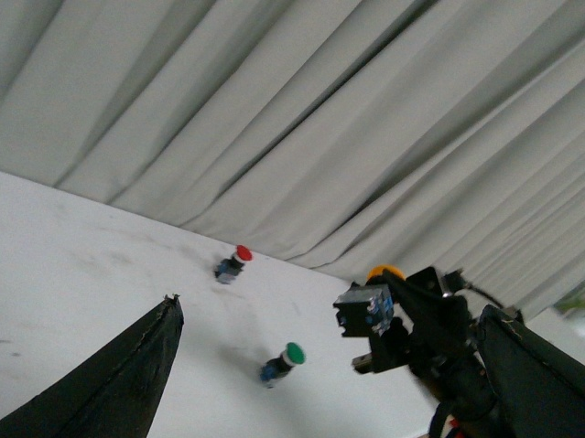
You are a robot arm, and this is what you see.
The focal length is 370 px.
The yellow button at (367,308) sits 29.5 centimetres from the camera.
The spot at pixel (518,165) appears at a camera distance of 103.4 centimetres.
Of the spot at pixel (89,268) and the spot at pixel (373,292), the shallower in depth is the spot at pixel (373,292).
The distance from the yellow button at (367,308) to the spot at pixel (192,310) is 37.1 centimetres.
